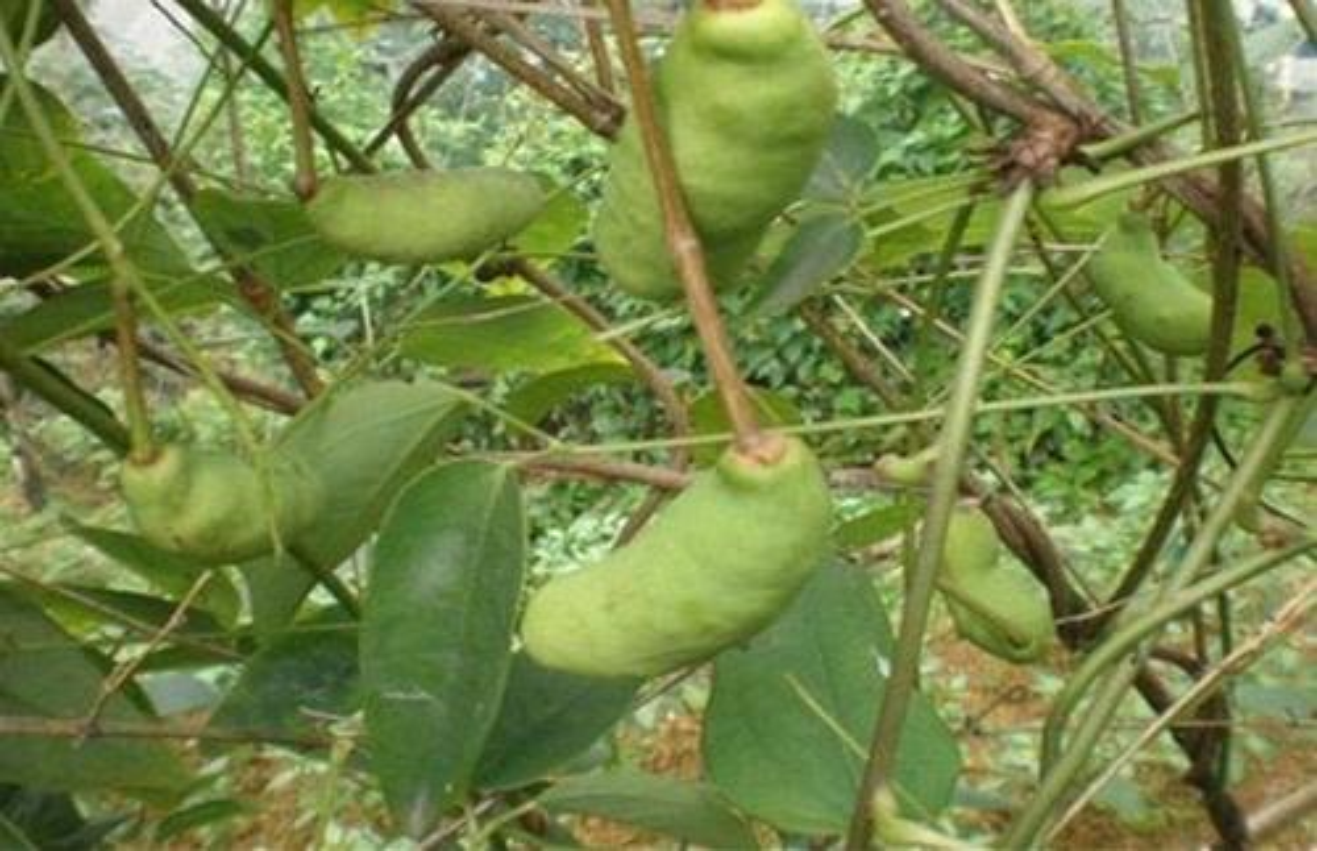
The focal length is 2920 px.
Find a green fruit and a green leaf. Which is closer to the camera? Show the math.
Green fruit: pixel (691, 573), depth ≈ 65.7 cm
Green leaf: pixel (441, 633), depth ≈ 82.3 cm
Compare the depths: 65.7 < 82.3
Closer to the camera: green fruit
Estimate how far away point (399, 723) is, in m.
0.83
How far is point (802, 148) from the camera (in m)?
0.66
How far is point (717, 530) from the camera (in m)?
0.66
